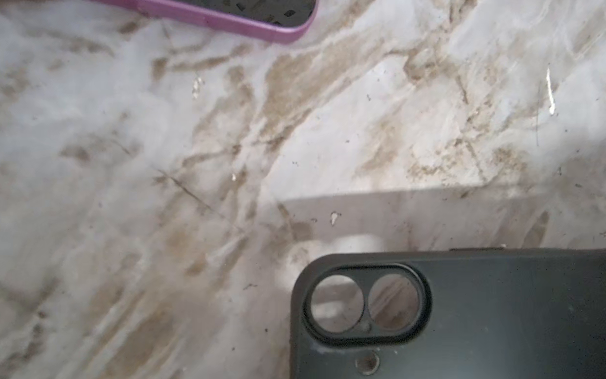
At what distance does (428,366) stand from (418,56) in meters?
0.10

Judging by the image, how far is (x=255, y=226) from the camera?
107 mm

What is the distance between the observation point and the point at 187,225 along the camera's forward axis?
3.97 inches

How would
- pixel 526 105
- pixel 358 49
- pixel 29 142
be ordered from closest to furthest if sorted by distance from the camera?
pixel 29 142 → pixel 358 49 → pixel 526 105

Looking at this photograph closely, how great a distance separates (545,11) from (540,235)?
0.288ft

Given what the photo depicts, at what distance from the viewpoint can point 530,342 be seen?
102 mm

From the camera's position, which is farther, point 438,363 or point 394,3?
point 394,3

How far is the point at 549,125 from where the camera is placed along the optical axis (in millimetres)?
149

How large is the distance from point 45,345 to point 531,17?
20.7cm

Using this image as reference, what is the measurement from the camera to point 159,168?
10.0 cm

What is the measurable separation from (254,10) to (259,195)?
52 mm

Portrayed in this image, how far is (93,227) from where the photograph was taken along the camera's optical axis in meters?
0.09

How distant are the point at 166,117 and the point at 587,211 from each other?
0.591 feet

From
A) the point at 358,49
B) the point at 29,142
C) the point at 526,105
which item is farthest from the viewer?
the point at 526,105

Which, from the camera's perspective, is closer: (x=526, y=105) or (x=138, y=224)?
(x=138, y=224)

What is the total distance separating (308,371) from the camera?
3.65 inches

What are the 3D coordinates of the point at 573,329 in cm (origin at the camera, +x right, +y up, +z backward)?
(8.8, -4.3, -10.5)

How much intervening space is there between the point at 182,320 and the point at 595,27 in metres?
0.21

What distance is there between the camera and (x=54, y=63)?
95 mm

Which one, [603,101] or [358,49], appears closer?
[358,49]

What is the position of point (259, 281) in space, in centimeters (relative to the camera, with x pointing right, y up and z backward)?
(-1.5, -2.9, -10.6)

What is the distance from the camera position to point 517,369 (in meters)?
0.10

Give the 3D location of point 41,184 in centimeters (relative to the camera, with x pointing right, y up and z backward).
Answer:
(-7.3, 0.1, -9.1)
